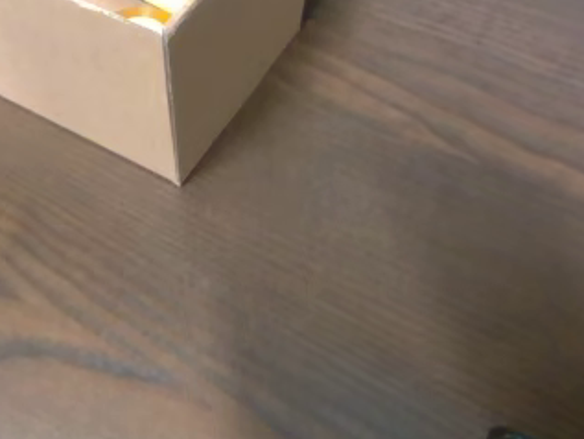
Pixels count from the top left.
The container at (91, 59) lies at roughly 10.1 in from the camera.
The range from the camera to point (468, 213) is 12.5 in.
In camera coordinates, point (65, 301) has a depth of 10.5 in.
